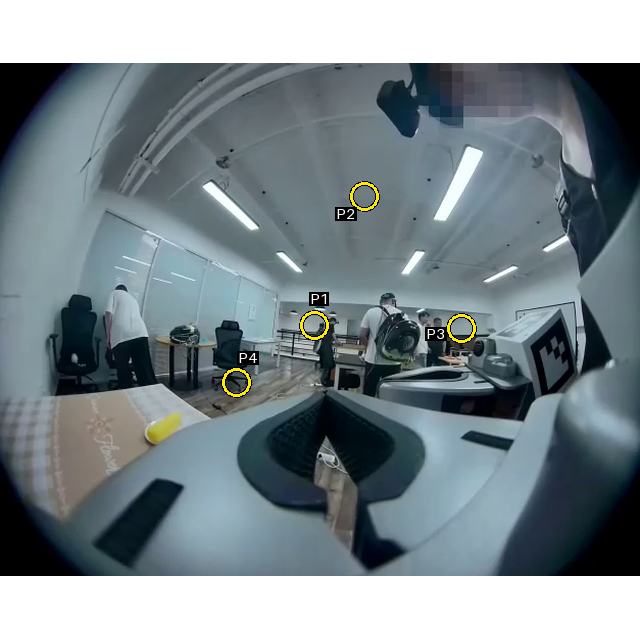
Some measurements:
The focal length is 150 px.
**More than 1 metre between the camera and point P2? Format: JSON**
{"estimate": true}

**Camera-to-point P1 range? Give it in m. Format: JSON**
{"estimate_m": 6.07}

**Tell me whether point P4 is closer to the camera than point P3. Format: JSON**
{"estimate": true}

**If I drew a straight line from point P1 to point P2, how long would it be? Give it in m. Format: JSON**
{"estimate_m": 4.60}

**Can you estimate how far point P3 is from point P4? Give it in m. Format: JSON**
{"estimate_m": 7.58}

